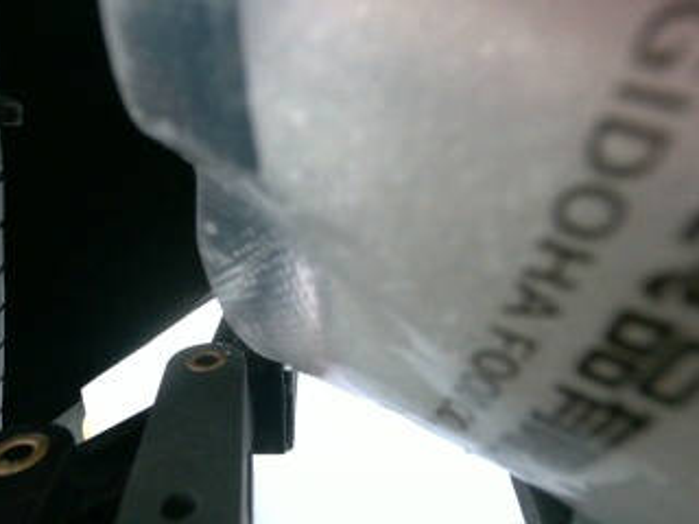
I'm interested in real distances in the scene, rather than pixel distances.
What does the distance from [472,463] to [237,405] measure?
0.200 m

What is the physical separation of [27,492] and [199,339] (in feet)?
1.056

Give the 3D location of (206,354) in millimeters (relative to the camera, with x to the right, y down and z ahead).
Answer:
(-25, 16, 81)

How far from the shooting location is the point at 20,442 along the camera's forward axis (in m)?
0.062

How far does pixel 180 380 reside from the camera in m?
0.074

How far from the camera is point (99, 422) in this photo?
33.8 cm

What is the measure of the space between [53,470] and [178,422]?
0.016m

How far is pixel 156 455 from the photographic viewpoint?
0.059m

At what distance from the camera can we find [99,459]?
6.7 cm

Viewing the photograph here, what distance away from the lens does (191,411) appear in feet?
0.222

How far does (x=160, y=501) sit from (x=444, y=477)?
0.691 ft

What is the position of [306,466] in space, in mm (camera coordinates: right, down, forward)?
(-24, 114, 263)

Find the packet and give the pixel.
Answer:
(516, 197)

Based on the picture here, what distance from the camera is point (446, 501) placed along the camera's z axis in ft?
0.748

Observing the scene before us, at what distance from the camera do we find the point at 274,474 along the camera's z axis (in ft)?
0.873
